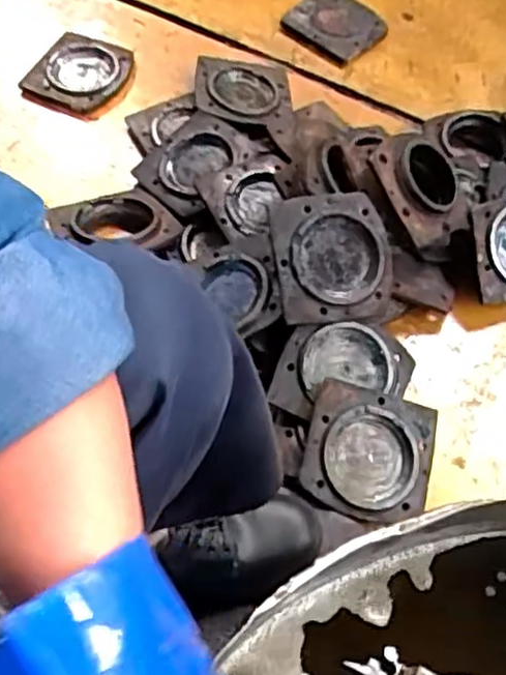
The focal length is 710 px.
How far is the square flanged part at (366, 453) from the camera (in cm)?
88.9
